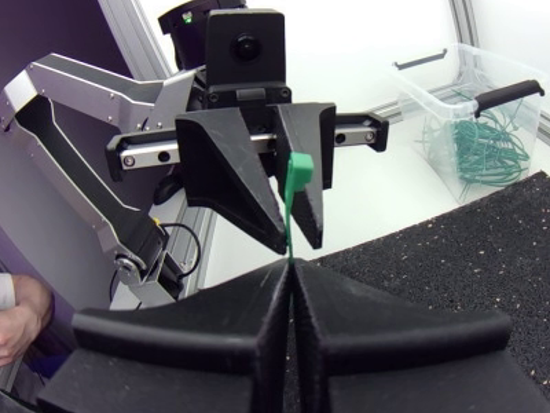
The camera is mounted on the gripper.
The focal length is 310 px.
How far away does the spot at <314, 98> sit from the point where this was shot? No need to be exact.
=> 69 cm
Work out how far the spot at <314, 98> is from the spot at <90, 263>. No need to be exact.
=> 126 cm
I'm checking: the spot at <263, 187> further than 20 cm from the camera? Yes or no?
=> No
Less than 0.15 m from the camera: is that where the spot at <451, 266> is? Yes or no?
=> No
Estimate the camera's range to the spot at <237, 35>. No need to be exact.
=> 15 cm
